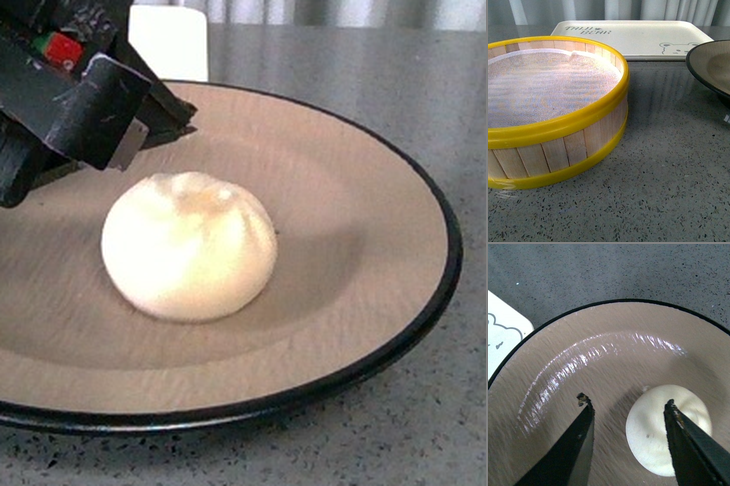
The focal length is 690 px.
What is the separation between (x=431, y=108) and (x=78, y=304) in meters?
0.322

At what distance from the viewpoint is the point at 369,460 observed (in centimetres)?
21.4

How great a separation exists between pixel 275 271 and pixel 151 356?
0.066 m

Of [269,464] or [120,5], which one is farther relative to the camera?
[269,464]

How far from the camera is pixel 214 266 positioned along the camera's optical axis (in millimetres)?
208

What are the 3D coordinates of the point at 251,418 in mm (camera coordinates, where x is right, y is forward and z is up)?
(2, 164, -41)

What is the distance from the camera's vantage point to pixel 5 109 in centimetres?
16.0

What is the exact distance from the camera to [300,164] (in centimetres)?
30.2

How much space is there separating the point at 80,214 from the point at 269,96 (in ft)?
0.358

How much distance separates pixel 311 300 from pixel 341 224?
0.042 m

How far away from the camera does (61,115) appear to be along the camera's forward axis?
0.506ft

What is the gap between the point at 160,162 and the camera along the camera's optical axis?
0.317 m

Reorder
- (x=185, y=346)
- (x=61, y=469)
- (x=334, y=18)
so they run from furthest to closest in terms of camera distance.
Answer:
1. (x=334, y=18)
2. (x=185, y=346)
3. (x=61, y=469)

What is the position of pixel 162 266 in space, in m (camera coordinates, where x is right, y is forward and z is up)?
(-0.025, 0.209, -0.007)

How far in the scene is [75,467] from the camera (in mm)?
203

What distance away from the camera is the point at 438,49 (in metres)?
0.592

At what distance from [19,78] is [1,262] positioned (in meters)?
0.112

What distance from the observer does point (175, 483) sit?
0.660 feet

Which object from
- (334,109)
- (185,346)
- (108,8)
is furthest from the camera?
(334,109)

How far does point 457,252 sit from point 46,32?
0.144m

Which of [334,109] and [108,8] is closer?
[108,8]

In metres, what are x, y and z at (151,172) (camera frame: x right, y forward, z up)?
(-0.042, 0.313, 0.032)

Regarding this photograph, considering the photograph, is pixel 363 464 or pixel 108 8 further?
pixel 363 464
